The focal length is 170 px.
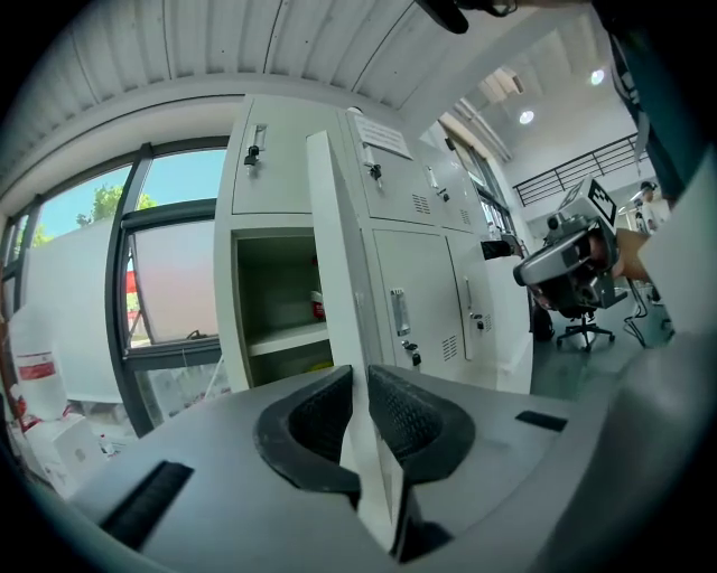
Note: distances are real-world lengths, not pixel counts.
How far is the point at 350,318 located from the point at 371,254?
282 mm

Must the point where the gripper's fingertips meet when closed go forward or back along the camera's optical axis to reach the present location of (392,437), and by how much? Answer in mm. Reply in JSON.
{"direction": "back", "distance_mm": 34}

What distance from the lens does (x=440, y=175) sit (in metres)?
0.613

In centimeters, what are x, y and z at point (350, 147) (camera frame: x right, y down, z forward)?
(-2.5, -39.6, 40.7)

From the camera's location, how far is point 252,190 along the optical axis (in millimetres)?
279

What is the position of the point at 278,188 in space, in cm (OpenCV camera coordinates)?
(-16.6, -19.9, 30.4)

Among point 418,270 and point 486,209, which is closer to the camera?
point 418,270

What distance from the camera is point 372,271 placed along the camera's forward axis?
374 millimetres

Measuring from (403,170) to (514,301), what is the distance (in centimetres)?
74.6

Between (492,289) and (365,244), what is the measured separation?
2.231 feet

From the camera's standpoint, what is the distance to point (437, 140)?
68.14 inches

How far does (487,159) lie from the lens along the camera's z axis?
392.3 cm

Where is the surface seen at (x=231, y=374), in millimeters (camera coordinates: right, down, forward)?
(-206, 145, 216)

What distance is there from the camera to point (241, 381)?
0.220 metres

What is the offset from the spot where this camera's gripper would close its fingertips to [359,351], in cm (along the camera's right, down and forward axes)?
(-0.8, -0.7, 0.2)

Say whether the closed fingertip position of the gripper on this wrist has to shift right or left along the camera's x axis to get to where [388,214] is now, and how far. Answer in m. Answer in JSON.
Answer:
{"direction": "right", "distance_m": 0.069}

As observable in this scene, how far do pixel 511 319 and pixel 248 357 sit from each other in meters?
0.974

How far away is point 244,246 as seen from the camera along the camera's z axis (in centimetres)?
31.0

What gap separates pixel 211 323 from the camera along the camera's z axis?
905mm

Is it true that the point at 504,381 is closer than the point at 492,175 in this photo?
Yes

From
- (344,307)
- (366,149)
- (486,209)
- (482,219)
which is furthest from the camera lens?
(486,209)

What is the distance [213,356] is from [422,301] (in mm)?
1064

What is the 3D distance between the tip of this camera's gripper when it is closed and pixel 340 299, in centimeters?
4.8

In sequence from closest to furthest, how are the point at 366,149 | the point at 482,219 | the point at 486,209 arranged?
the point at 366,149 < the point at 482,219 < the point at 486,209

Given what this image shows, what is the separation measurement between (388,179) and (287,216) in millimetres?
322

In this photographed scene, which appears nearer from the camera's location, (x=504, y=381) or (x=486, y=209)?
(x=504, y=381)

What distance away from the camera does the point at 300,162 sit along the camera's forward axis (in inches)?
13.12
